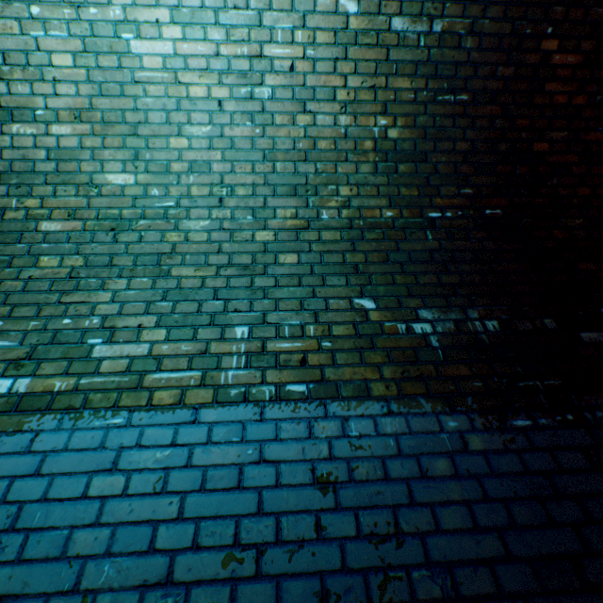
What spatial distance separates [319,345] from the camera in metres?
1.72

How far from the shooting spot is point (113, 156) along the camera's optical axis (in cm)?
220

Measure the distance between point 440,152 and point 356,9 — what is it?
46.0 inches

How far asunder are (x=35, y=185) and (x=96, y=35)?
1133 millimetres

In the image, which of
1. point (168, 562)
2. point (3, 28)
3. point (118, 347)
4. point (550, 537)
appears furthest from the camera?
point (3, 28)

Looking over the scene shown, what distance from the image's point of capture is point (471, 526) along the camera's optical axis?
119 centimetres

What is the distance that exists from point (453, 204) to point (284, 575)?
7.97 ft

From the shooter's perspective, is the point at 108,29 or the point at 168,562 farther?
the point at 108,29

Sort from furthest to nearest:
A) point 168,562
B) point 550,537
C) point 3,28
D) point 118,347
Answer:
point 3,28 > point 118,347 > point 550,537 > point 168,562

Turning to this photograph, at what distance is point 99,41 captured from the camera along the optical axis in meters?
2.12

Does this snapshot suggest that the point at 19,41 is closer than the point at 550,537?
No

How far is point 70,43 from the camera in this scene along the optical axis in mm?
2113

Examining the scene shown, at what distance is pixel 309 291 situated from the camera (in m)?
1.94

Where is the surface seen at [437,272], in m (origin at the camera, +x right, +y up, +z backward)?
(0.93, 0.20, -2.06)

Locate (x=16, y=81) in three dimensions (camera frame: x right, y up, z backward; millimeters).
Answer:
(-2024, 1562, -2141)

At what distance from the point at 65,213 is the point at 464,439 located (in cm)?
281

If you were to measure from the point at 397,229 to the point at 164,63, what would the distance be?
2.07 meters

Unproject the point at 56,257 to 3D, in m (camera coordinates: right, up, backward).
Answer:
(-1.62, 0.29, -1.99)

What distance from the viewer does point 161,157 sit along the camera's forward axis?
7.29 ft

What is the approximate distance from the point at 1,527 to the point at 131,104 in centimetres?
253

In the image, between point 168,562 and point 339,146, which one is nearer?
point 168,562

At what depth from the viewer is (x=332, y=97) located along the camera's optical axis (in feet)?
7.51

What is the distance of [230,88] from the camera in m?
2.23
